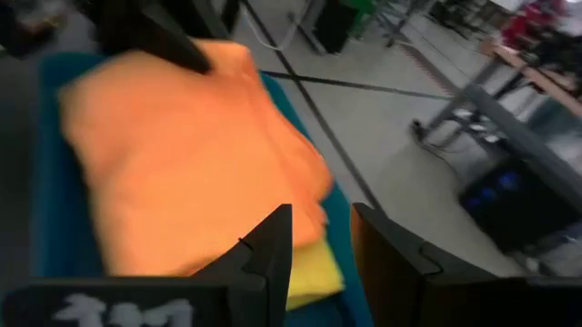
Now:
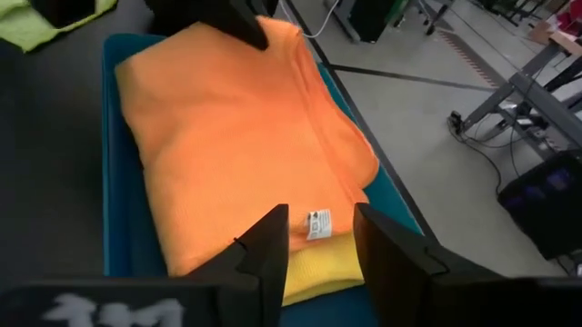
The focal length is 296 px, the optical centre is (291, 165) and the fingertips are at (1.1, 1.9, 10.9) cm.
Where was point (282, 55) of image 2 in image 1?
[228, 78]
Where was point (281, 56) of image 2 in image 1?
[228, 79]
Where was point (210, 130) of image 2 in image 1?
[163, 149]
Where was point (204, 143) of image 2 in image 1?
[156, 161]
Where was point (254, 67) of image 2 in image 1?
[200, 90]
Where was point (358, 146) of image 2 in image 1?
[312, 162]
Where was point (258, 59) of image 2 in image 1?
[204, 82]
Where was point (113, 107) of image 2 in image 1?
[52, 130]
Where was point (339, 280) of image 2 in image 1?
[297, 296]
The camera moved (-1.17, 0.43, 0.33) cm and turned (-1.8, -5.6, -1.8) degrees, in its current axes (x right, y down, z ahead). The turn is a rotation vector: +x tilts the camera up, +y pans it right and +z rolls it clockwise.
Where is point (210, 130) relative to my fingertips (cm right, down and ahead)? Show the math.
Same point in image 1: (163, 149)
Lens distortion: small
Corrected for the turn = (163, 149) rotated by (1.8, 5.6, 1.8) degrees = (196, 137)
Disparity in x = 196 - 210 = -14 px
Pixels from centre = 196 - 291 = -95 px
Depth = (focal length * move right - pixels from centre * move ahead) / disparity = (296 * (-1.17) - (-95) * 0.33) / (-14) = (-346.32 - (-31.35)) / (-14) = -314.97 / (-14) = 22.5 cm
Right of the camera = (x - centre x) * depth / focal length = (210 - 291) * 22.5 / 296 = -6.2 cm
Down from the camera = (y - centre y) * depth / focal length = (130 - 165) * 22.5 / 296 = -2.7 cm
From the fingertips = (right, down, depth) - fingertips = (-6.2, -2.7, 22.5) - (1.1, 1.9, 10.9) = (-7.3, -4.6, 11.6) cm
Between the fingers? no
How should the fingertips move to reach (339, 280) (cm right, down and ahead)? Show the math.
Same point in image 1: (297, 296)
Lens distortion: small
Corrected for the turn = (297, 296) rotated by (1.8, 5.6, 1.8) degrees = (322, 286)
Disparity in x = 322 - 339 = -17 px
Pixels from centre = 322 - 291 = 31 px
Depth = (focal length * move right - pixels from centre * move ahead) / disparity = (296 * (-1.17) - 31 * 0.33) / (-17) = (-346.32 - 10.23) / (-17) = -356.55 / (-17) = 21.0 cm
Right of the camera = (x - centre x) * depth / focal length = (339 - 291) * 21.0 / 296 = 3.4 cm
Down from the camera = (y - centre y) * depth / focal length = (280 - 165) * 21.0 / 296 = 8.2 cm
From the fingertips = (right, down, depth) - fingertips = (3.4, 8.2, 21.0) - (1.1, 1.9, 10.9) = (2.3, 6.3, 10.1) cm
Between the fingers? no
